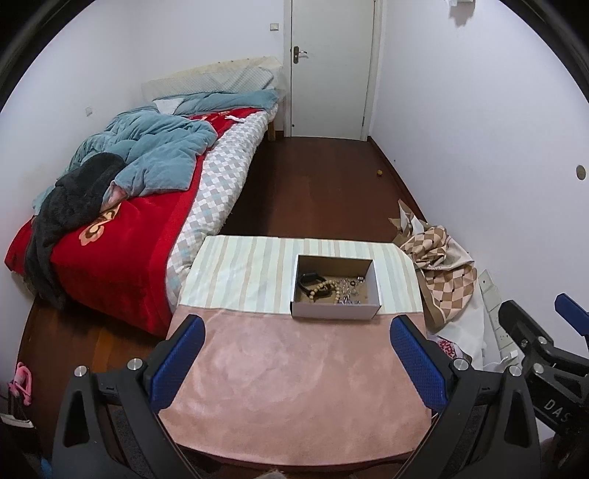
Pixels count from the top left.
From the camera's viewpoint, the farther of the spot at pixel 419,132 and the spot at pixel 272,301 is the spot at pixel 419,132.
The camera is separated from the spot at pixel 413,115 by four feet.
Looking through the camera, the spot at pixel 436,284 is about three feet away.
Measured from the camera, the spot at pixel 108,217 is two feet away.
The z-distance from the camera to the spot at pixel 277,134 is seven feet.
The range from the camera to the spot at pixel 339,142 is seven feet.
